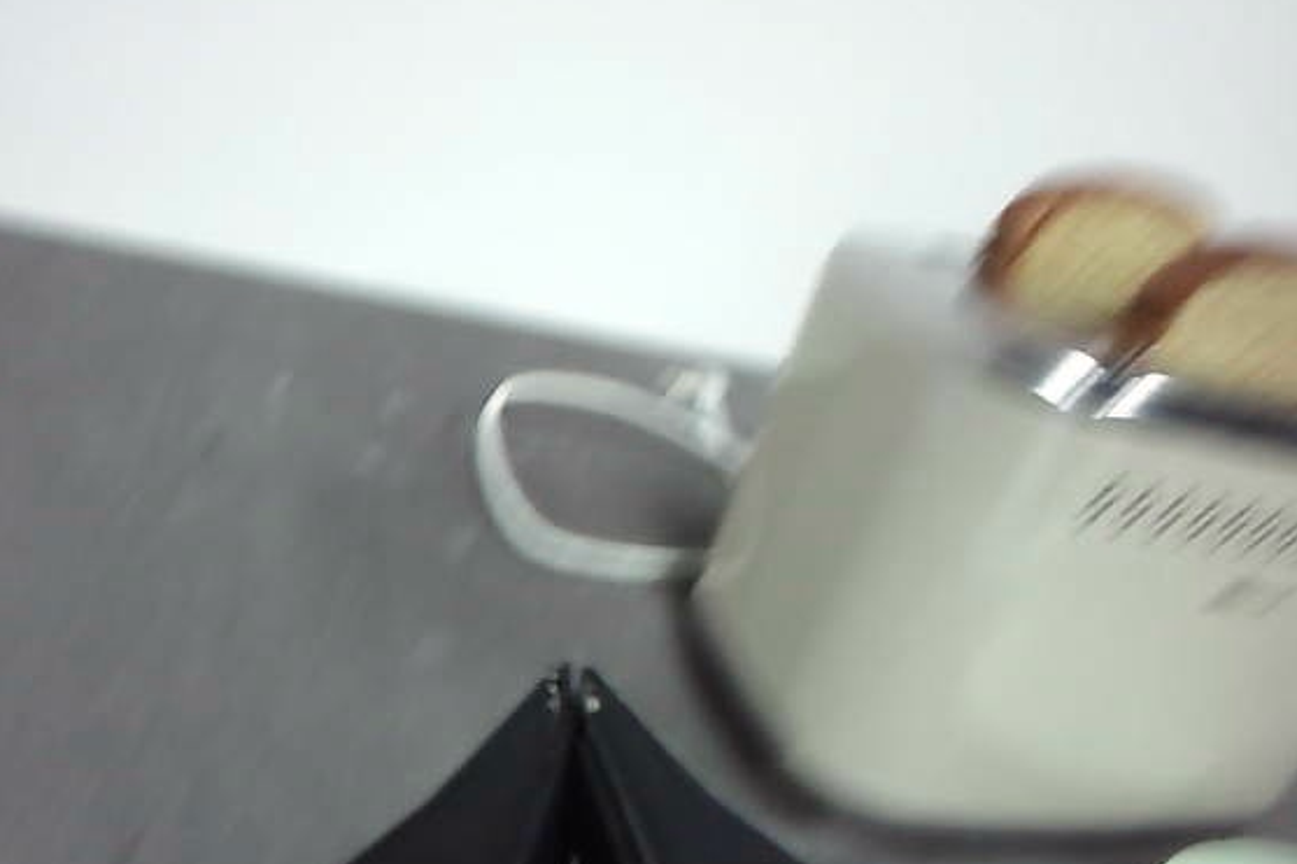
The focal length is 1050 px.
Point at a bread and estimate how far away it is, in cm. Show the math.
Position in the image: (1069, 255)
Edges: (1011, 307), (1144, 187)
Span in the image = √((1144 − 1011)² + (307 − 187)²) = 179 px
Real span ≈ 7.0 cm
Distance = focal length × real span / span in the image = 1050 × 7.0 / 179 = 41.1 cm
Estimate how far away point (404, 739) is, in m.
0.377
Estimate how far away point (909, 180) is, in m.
0.836
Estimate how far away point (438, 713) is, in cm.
39.4
